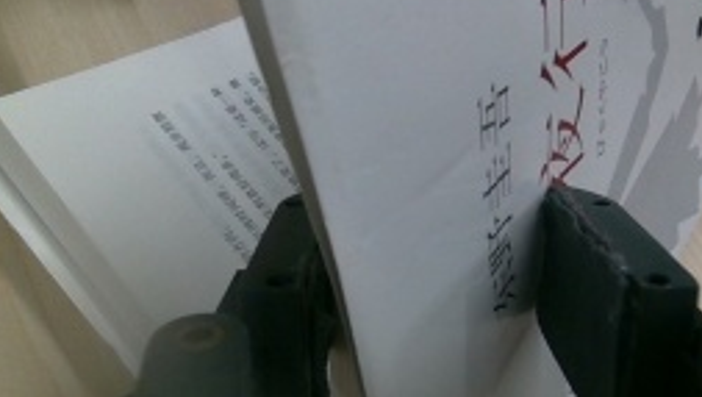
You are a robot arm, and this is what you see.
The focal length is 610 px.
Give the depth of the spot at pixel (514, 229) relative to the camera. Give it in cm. About 9.0 centimeters.
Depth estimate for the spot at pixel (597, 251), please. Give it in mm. The spot at pixel (597, 251) sits about 77 millimeters away.
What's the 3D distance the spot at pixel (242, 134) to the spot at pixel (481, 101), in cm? It comes to 13.0 centimeters.
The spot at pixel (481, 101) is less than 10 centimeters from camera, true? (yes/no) Yes.
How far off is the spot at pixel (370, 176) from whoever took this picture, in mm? Depth: 64 millimeters.
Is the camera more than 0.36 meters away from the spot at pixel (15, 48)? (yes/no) No.
